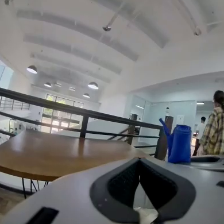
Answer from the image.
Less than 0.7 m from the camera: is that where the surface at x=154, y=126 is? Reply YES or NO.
NO

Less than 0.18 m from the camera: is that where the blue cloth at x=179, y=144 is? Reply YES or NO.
YES

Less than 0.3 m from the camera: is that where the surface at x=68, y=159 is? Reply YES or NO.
NO

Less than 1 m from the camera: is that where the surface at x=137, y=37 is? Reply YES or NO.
NO

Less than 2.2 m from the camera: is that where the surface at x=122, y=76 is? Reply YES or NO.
NO

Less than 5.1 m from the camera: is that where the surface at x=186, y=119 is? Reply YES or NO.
YES

